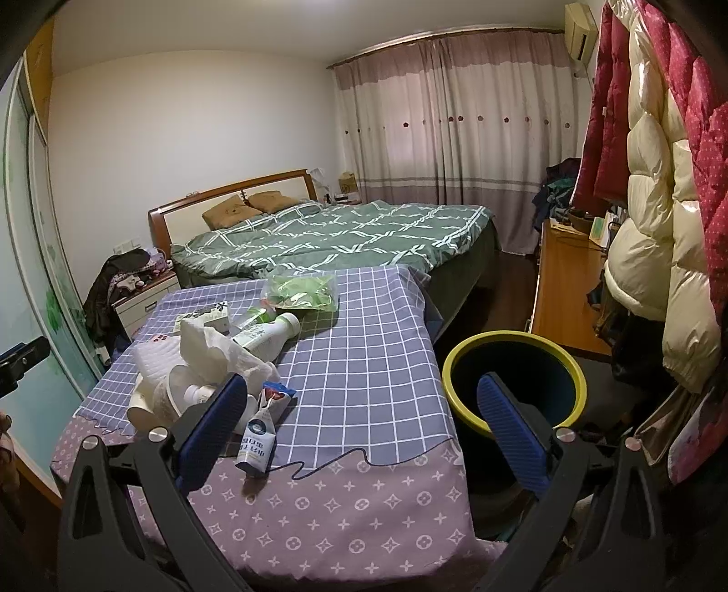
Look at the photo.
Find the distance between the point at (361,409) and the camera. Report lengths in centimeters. That's 29.3 cm.
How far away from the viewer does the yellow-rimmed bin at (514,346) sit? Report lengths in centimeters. I'd estimate 44.1 cm.
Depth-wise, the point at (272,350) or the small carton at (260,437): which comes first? The small carton at (260,437).
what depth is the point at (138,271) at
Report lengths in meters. Around 1.609 m.
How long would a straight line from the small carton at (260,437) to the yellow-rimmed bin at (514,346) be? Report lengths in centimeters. Looks like 42.8 cm.
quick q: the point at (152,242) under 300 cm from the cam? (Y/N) Y
